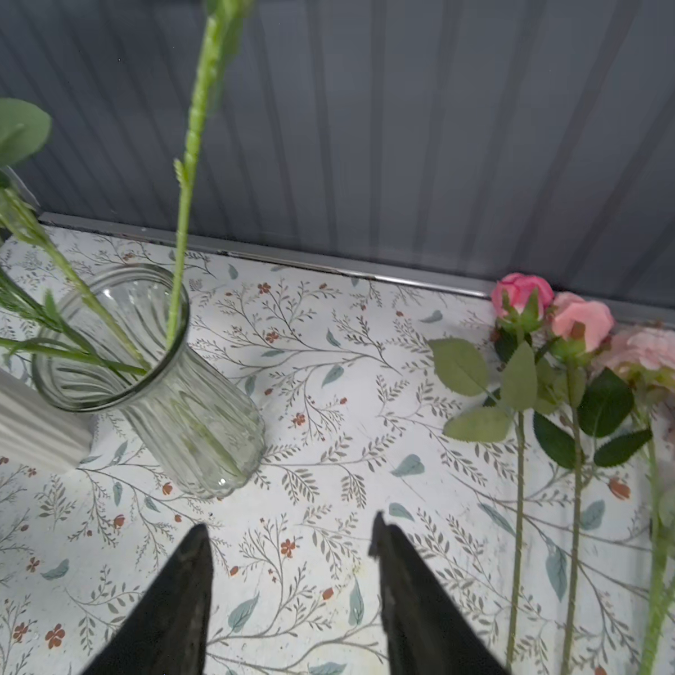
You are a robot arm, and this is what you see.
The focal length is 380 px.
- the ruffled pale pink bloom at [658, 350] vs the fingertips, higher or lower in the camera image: higher
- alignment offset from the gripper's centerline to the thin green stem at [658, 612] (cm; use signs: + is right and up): [26, -20]
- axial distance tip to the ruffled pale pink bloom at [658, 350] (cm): 21
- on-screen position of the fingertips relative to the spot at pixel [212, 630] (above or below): above
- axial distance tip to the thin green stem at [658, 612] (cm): 10
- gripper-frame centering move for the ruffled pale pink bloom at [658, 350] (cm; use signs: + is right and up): [30, -7]
